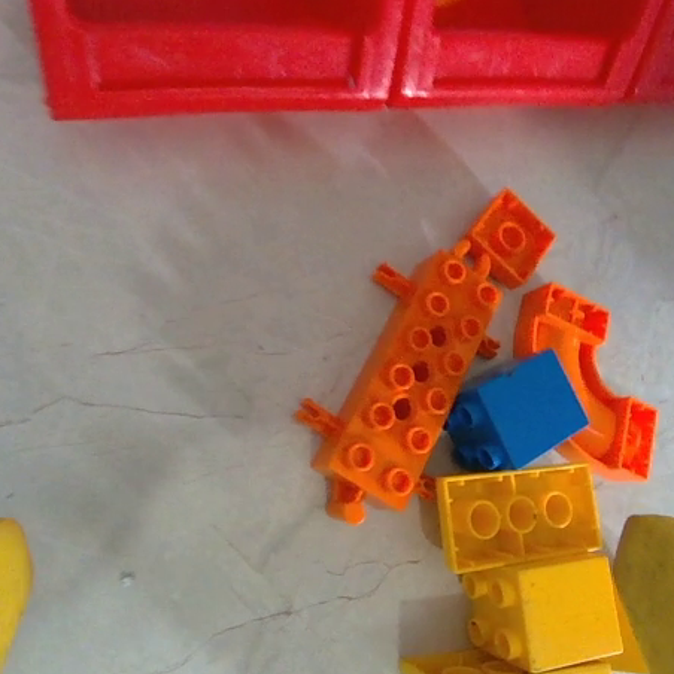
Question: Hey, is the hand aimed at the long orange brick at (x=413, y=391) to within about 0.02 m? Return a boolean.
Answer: false

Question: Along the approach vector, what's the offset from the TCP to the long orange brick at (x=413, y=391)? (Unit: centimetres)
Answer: About 11.2 cm along the axis.

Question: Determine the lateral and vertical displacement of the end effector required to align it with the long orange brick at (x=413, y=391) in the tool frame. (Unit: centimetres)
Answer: Shift 3.5 cm right and 4.0 cm down.

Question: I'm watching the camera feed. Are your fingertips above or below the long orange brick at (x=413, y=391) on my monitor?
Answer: In the image, the fingertips are below the long orange brick at (x=413, y=391).

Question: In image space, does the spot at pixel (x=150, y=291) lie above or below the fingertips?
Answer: In the shot, the spot at pixel (x=150, y=291) is above the fingertips.

